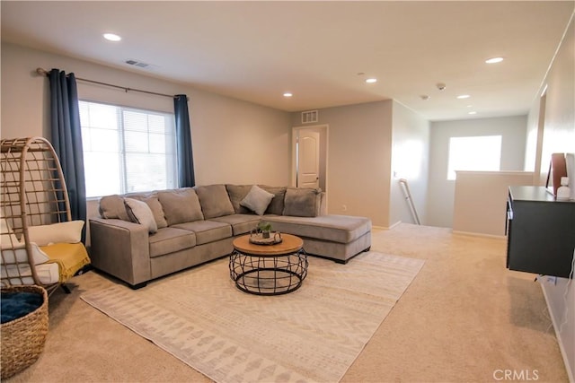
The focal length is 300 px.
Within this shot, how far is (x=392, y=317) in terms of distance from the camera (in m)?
2.44

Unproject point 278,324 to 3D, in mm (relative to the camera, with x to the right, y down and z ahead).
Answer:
(-66, 1033, 2334)

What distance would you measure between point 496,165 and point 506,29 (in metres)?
6.19

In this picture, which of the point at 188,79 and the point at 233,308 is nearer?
the point at 233,308

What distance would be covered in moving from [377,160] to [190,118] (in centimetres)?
349

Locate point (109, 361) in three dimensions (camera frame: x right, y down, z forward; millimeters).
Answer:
(-1135, 1087, 1912)

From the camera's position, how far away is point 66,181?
3.38 m

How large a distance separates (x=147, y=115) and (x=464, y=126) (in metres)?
7.72

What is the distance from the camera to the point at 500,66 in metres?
3.69

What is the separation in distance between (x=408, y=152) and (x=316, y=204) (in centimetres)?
332

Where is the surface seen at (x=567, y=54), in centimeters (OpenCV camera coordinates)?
(245, -120, 262)

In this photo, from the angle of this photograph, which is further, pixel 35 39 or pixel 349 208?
pixel 349 208

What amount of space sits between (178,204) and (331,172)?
3.47 m

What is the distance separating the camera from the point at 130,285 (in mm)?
3008

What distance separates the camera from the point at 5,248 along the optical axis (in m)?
2.25

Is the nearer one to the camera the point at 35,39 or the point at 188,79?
the point at 35,39

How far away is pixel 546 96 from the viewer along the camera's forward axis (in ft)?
13.1

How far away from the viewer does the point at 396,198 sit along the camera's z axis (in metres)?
6.09

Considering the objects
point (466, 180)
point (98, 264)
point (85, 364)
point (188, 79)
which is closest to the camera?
point (85, 364)

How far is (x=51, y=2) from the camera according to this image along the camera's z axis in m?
2.27

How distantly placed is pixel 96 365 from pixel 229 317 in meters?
0.91

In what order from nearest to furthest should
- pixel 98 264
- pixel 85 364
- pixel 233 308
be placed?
pixel 85 364 → pixel 233 308 → pixel 98 264

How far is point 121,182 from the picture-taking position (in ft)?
13.4
